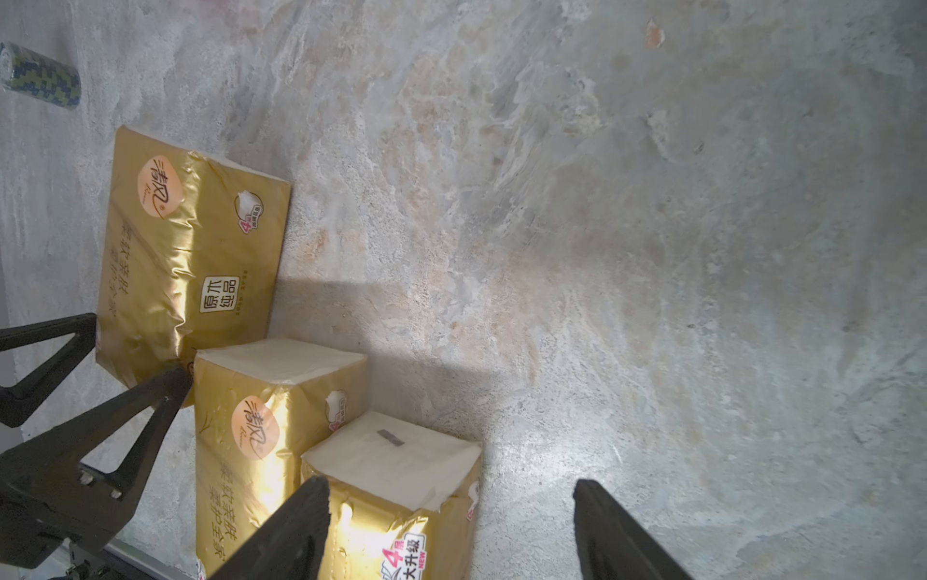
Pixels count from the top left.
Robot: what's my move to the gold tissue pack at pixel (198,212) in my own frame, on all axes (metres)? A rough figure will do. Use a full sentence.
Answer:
In gripper coordinates, the offset from the fingertips to the gold tissue pack at pixel (198,212) is 0.15m to the left, 0.05m up and 0.14m forward.
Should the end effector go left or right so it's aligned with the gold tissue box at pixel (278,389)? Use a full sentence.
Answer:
The gold tissue box at pixel (278,389) is positioned to the gripper's left.
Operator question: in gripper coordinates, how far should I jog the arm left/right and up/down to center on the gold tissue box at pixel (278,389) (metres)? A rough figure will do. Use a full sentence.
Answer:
The in-plane displacement from the gripper axis to the gold tissue box at pixel (278,389) amounts to 0.09m to the left and 0.02m down.
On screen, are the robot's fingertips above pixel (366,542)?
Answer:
Yes.
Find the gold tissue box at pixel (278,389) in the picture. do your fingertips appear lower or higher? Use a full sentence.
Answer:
The fingertips are lower in the picture.
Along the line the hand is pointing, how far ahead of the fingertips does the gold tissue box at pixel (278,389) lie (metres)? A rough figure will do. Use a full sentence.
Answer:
The approach depth from the fingertips to the gold tissue box at pixel (278,389) is about 0.07m.
